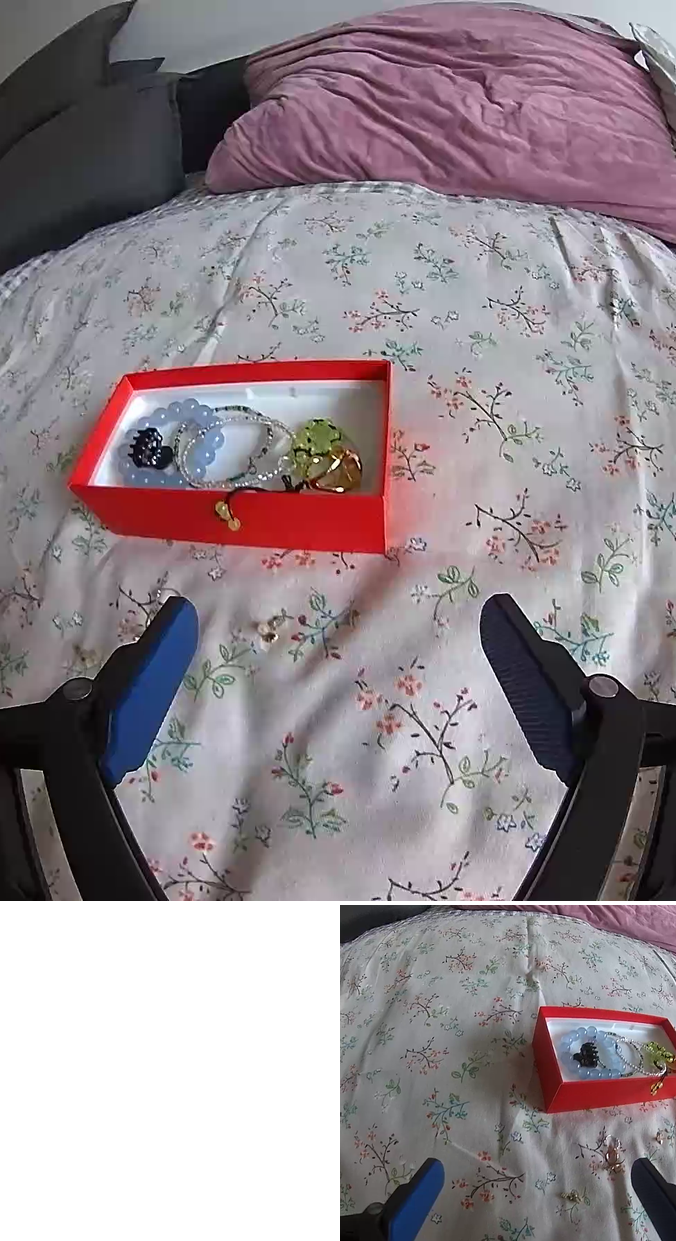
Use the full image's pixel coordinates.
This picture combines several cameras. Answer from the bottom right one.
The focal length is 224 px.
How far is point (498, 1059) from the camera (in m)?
0.23
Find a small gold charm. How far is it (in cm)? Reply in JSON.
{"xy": [656, 1087], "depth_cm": 19.5}
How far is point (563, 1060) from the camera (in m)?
0.20
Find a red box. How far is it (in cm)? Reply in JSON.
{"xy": [613, 1091], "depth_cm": 19.7}
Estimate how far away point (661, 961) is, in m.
0.39
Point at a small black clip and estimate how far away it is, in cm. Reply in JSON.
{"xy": [586, 1055], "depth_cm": 19.6}
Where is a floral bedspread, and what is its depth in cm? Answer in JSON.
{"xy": [418, 1043], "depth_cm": 22.8}
